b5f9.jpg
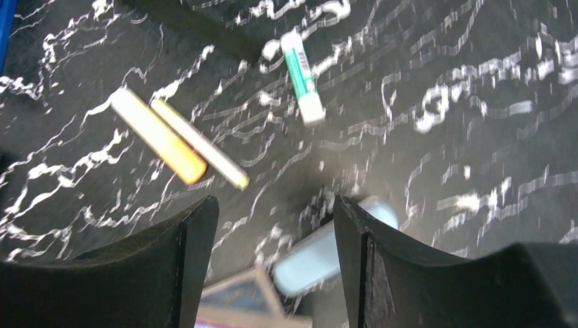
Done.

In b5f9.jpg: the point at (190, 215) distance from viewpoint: 110 millimeters
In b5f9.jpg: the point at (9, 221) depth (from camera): 305 millimeters
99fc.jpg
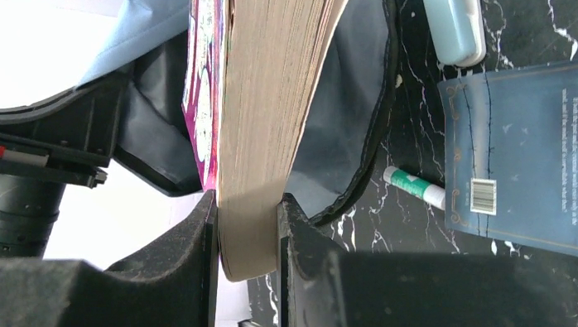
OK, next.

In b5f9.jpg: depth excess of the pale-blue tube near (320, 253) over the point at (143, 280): 151 millimeters
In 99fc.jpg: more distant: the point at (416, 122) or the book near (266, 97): The point at (416, 122)
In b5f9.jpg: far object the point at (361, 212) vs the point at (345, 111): The point at (345, 111)
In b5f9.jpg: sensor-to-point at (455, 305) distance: 48 millimeters
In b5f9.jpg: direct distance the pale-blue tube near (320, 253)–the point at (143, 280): 166 millimeters
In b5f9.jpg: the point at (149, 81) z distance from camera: 296 millimeters
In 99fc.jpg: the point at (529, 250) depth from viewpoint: 312 millimeters
